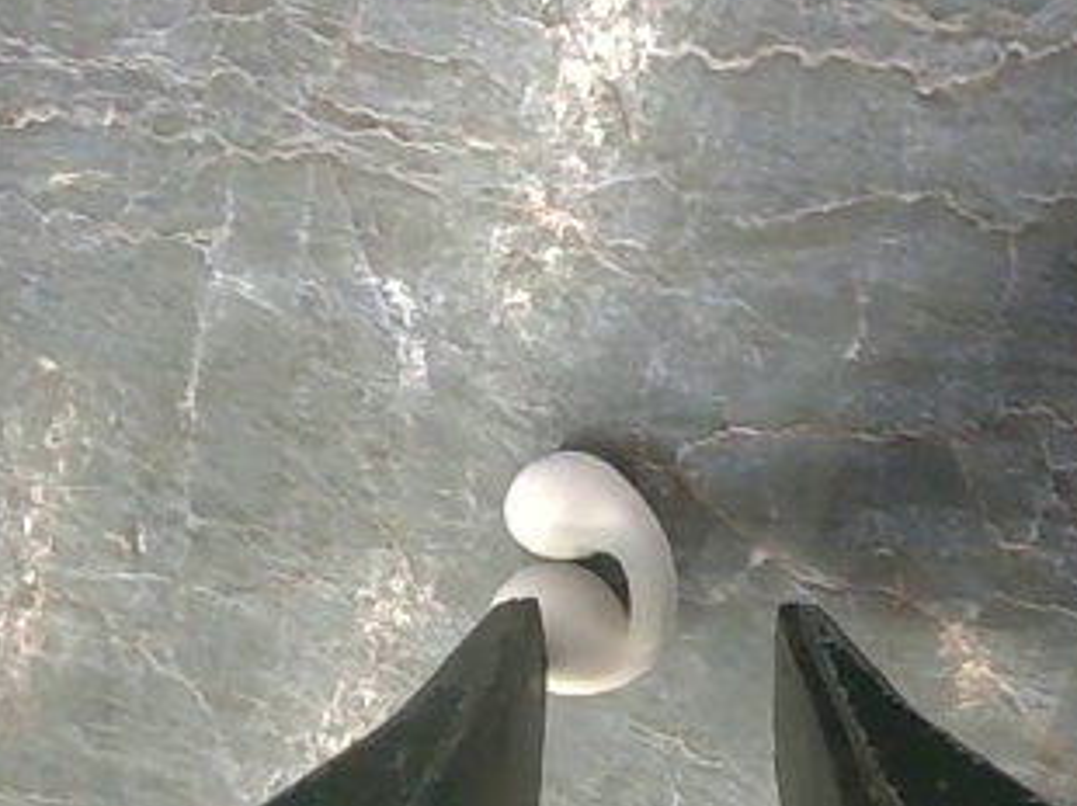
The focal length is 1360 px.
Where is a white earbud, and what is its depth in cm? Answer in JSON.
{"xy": [571, 512], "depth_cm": 15.8}
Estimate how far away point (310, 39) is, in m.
0.150
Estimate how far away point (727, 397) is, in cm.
15.0
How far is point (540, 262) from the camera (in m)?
0.151
